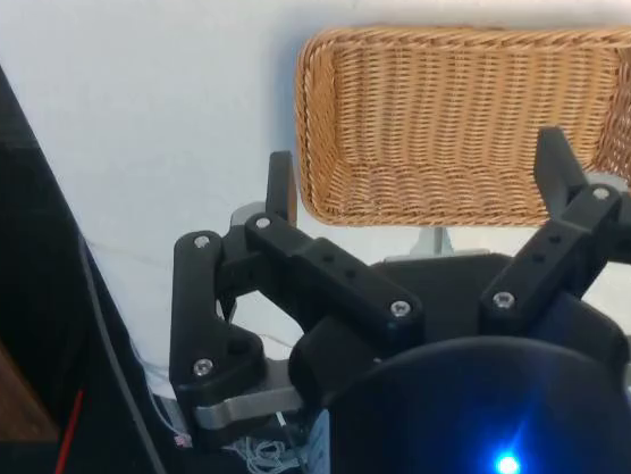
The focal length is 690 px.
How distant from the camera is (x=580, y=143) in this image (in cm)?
62.5

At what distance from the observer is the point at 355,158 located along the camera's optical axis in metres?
0.645

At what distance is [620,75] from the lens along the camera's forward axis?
57.4cm

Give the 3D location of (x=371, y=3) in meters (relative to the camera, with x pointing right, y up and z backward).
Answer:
(0.045, 0.184, -0.552)

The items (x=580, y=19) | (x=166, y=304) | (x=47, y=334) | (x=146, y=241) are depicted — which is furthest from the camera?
(x=47, y=334)

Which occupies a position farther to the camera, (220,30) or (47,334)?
(47,334)

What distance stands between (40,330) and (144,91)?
675 mm

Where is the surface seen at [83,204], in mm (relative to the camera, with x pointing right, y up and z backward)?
(-240, 34, -723)

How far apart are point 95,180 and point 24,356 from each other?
0.557 m

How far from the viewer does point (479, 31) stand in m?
0.509

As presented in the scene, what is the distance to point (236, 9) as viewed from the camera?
1.841 ft

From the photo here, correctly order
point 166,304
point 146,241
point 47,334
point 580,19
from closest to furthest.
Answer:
point 580,19 < point 146,241 < point 166,304 < point 47,334

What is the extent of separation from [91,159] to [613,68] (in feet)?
1.572

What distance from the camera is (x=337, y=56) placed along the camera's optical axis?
0.569 m

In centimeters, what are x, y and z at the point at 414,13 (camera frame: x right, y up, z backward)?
(7.9, 17.8, -55.5)

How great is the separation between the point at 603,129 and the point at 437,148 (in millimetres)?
145

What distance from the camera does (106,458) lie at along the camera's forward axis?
115.8 cm

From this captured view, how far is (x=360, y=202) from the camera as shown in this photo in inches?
25.10

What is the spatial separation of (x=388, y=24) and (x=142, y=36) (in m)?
0.204

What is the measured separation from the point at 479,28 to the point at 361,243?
0.291m

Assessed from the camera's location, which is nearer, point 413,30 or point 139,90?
point 413,30

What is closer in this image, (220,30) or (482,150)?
(220,30)

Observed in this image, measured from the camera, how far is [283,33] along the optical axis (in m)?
0.573
